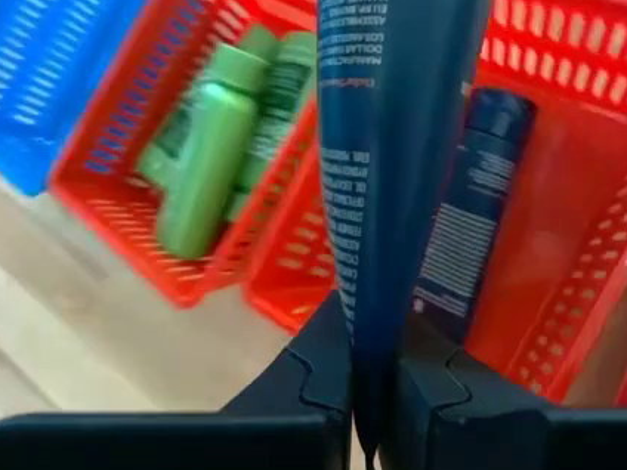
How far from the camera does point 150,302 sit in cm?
27.8

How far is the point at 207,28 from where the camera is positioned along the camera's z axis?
258 millimetres

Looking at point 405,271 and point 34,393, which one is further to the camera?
point 34,393

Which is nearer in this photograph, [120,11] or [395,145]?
[395,145]

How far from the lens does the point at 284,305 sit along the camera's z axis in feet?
0.619

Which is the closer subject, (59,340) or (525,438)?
(525,438)

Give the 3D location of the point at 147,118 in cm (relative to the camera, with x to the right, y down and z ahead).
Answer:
(-8.9, -6.2, 25.8)

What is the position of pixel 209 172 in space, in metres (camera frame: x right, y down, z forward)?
(-0.046, -0.028, 0.216)

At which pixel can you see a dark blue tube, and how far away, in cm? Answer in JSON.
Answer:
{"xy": [400, 133], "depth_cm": 6.9}

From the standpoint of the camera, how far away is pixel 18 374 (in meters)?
0.312

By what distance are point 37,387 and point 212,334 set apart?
0.440 feet

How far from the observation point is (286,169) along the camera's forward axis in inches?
7.48

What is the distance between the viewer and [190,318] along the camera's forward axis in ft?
0.872

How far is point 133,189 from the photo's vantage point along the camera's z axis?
26.8 cm

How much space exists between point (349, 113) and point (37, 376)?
313 mm

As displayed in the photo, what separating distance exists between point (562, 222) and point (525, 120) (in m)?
0.045

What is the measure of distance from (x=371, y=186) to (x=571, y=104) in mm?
158

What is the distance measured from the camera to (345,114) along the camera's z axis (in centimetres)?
7.2
